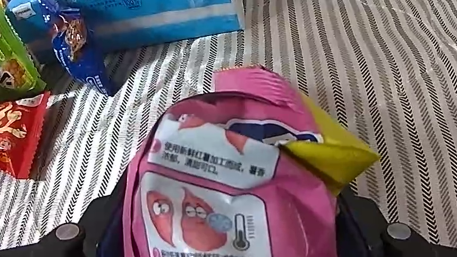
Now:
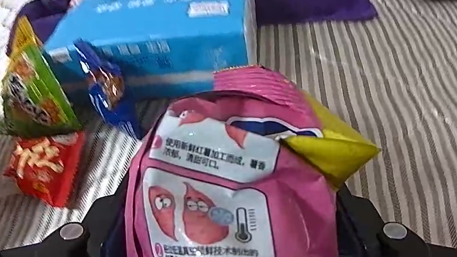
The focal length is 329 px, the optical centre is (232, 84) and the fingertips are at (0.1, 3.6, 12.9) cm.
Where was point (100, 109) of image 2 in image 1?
[66, 64]
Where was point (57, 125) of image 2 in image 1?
[22, 88]
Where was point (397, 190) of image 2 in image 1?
[420, 136]
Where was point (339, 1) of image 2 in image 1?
out of view
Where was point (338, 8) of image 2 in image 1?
out of view
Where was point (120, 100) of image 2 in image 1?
[82, 47]
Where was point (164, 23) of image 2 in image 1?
out of view
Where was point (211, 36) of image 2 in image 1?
out of view
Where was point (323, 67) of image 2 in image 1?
[320, 1]
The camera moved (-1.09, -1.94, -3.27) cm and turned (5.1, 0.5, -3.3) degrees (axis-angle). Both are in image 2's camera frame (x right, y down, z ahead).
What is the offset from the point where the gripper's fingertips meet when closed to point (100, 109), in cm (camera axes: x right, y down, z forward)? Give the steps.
Same point in image 1: (66, 64)
Lens distortion: too large to triangulate
Depth ≈ 20.9 cm
Right of the camera ≈ -8.9 cm
Down from the camera ≈ 1.7 cm
From the fingertips = (right, down, depth) − fingertips = (-8.9, 1.7, 20.9) − (0.1, 3.6, 12.9) = (-9.0, -1.9, 8.0) cm
If I closed now, would that point be between the fingertips? no
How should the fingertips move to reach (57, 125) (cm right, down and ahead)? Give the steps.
Same point in image 1: (22, 88)
Lens distortion: too large to triangulate
Depth ≈ 21.0 cm
Right of the camera ≈ -12.5 cm
Down from the camera ≈ 3.0 cm
From the fingertips = (right, down, depth) − fingertips = (-12.5, 3.0, 21.0) − (0.1, 3.6, 12.9) = (-12.6, -0.6, 8.1) cm
If I closed now, would that point be between the fingertips? no
